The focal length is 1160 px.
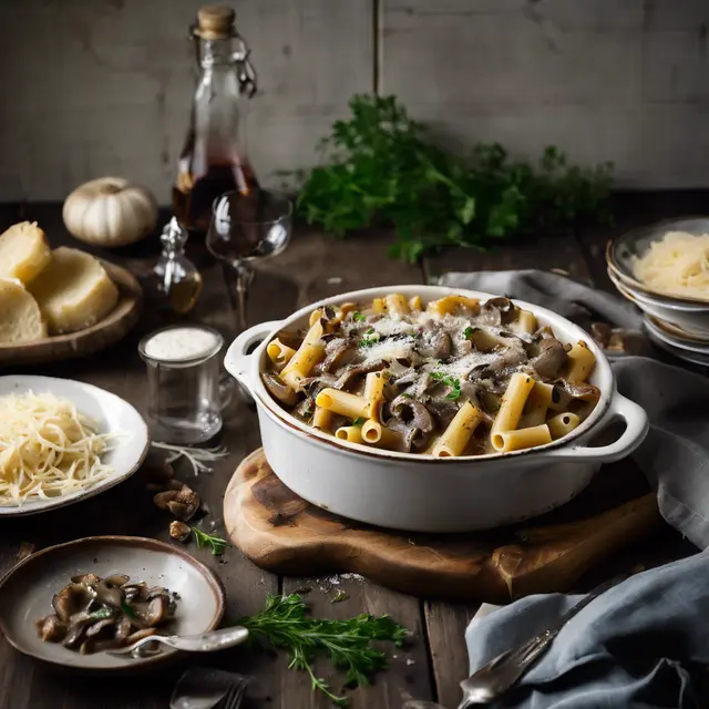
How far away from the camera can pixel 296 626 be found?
5.99 ft

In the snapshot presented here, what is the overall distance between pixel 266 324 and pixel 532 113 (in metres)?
1.58

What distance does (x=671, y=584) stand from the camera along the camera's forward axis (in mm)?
1752

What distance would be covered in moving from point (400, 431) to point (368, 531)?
0.62 ft

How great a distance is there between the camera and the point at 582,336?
2.17 metres

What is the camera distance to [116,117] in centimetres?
348

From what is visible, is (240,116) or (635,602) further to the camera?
(240,116)

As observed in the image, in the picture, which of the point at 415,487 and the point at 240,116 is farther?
the point at 240,116

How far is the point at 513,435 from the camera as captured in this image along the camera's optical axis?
1.88 m

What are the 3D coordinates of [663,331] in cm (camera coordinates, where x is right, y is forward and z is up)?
(70, 263, 5)

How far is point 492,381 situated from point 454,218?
4.28 ft

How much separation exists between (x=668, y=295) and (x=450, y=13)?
4.19 feet

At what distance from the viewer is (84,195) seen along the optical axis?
311 centimetres

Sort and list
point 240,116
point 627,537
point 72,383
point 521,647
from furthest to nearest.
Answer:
point 240,116
point 72,383
point 627,537
point 521,647

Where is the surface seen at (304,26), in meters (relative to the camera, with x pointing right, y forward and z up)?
(-0.15, 3.34, 0.95)

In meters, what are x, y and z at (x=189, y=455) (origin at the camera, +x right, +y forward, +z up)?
(-0.33, 2.29, -0.20)

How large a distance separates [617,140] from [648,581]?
2129 millimetres

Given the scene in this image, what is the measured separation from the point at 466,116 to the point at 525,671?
7.16 feet

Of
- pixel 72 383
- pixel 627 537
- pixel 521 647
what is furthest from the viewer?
pixel 72 383

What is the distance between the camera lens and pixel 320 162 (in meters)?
3.56

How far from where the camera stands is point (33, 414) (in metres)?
2.17

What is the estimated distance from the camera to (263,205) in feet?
9.55

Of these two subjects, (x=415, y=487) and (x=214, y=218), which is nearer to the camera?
(x=415, y=487)
